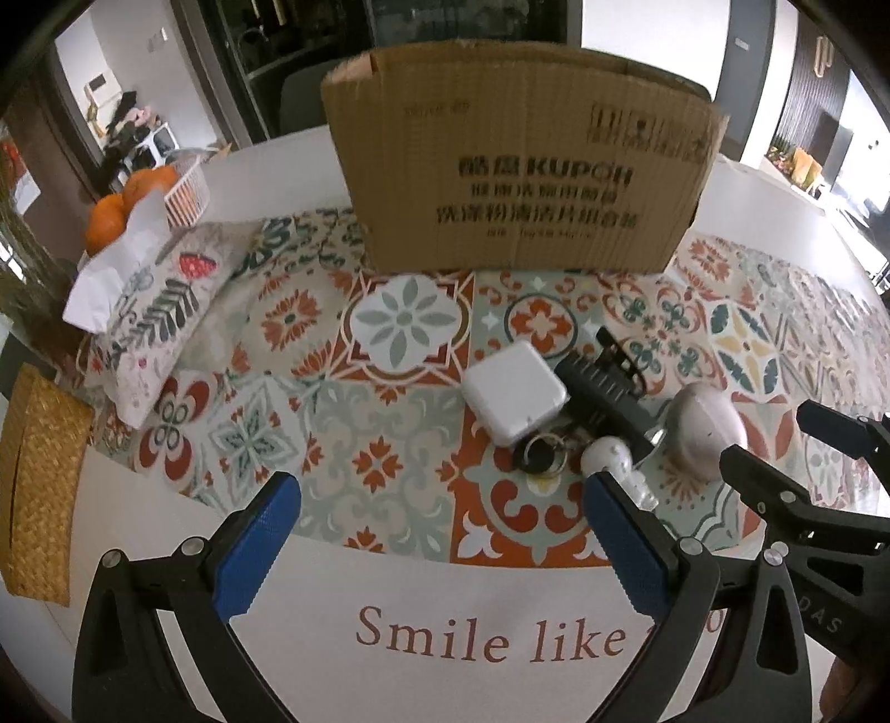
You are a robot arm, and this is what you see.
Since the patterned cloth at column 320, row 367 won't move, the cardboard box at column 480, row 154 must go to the left in the image to meet it.
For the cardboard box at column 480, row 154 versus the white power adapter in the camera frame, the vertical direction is up.
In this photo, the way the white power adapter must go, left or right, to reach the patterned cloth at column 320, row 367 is left.
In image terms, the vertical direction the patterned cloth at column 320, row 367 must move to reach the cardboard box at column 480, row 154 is up.
